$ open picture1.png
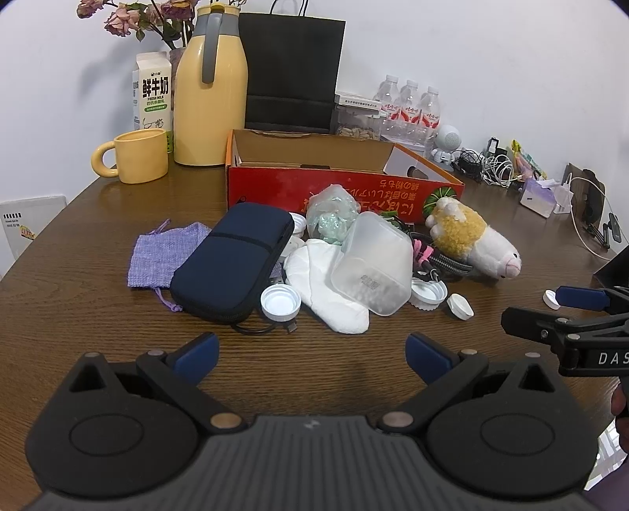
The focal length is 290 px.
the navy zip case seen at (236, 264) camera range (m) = 0.226
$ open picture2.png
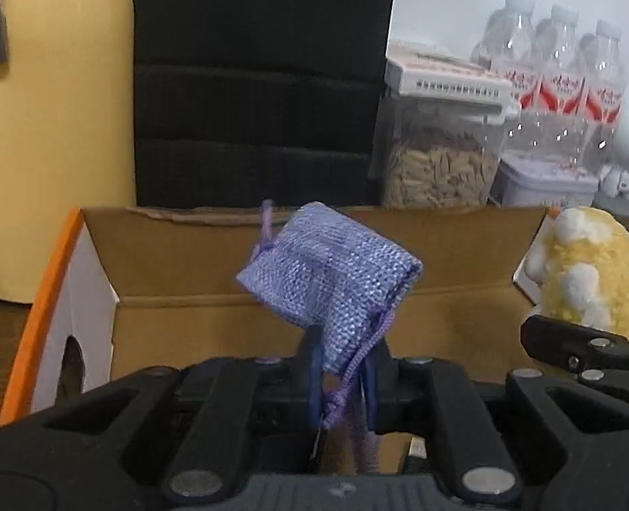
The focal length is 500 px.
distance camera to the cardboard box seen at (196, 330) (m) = 0.296
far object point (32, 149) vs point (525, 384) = point (32, 149)
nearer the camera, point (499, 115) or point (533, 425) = point (533, 425)
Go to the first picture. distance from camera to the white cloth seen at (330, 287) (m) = 0.242
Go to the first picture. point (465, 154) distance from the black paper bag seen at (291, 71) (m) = 0.552
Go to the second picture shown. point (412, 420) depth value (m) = 0.099
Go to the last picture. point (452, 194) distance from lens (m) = 0.434
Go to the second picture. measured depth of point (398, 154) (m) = 0.420
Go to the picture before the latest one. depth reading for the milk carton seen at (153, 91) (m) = 0.457
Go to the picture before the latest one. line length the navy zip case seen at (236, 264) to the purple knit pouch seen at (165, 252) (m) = 0.091
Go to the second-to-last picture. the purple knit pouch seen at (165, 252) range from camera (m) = 0.261
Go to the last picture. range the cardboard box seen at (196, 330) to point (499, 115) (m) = 0.288
